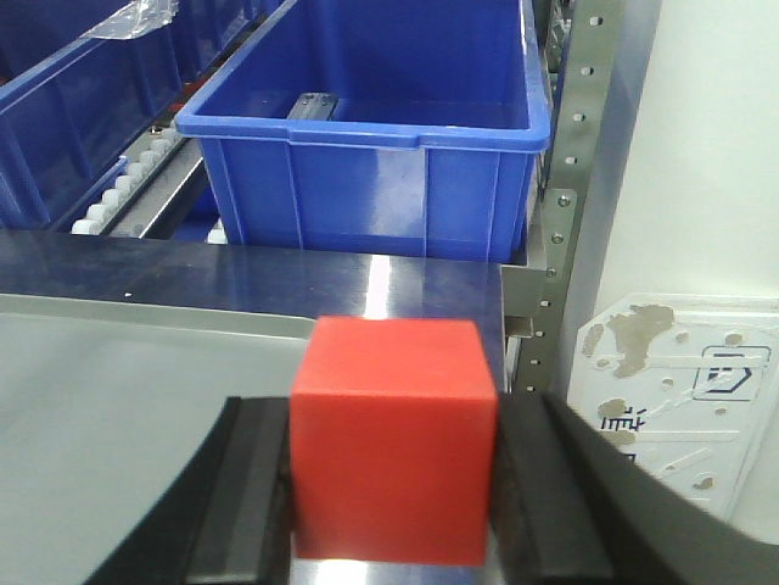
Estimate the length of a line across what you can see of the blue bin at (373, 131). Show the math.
True size ≈ 33.4 cm
Endpoints: (180, 131), (549, 131)
Size in pixels = 549 − 180 = 369 px
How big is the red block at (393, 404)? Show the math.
True size ≈ 4.6 cm
Endpoints: (387, 560), (397, 319)
Size in pixels = √((397 − 387)² + (560 − 319)²) = 241 px
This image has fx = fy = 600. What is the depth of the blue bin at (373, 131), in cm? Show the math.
Depth = focal length × true size ÷ size in pixels = 600 × 33.4 ÷ 369 = 54.3 cm
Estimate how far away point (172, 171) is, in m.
0.770
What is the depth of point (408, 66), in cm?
92.3
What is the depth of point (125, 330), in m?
0.502
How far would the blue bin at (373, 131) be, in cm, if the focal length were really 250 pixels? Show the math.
Depth = focal length × true size ÷ size in pixels = 250 × 33.4 ÷ 369 = 22.6 cm
